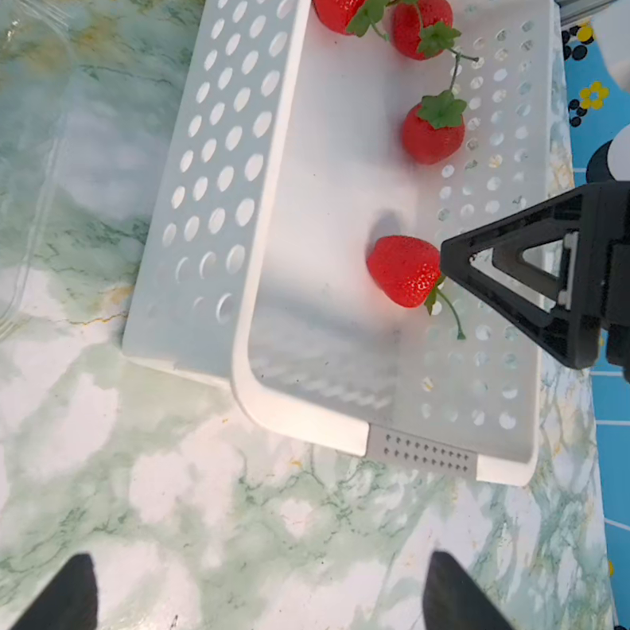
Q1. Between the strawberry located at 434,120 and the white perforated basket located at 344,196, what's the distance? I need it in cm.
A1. ~7.5 cm

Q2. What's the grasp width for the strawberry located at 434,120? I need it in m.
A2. ~0.037 m

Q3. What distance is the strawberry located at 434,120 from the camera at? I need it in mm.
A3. ~329 mm

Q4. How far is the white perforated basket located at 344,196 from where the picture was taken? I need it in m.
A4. ~0.314 m

